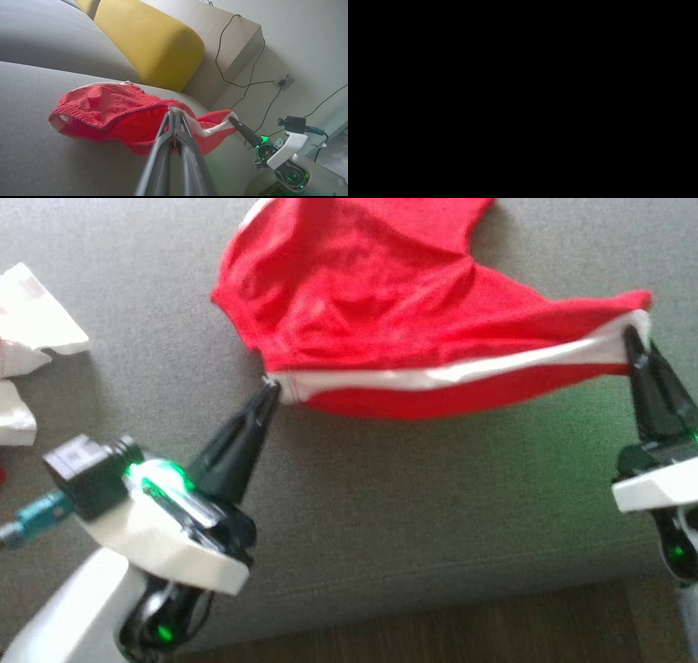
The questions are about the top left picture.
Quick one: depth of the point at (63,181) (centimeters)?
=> 15.0 centimeters
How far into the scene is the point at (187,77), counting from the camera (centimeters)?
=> 84.1 centimeters
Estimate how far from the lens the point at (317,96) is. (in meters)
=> 0.707 meters
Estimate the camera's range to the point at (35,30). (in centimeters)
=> 43.9 centimeters
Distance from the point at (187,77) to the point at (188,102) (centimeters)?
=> 27.5 centimeters
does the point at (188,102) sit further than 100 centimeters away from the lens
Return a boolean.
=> False
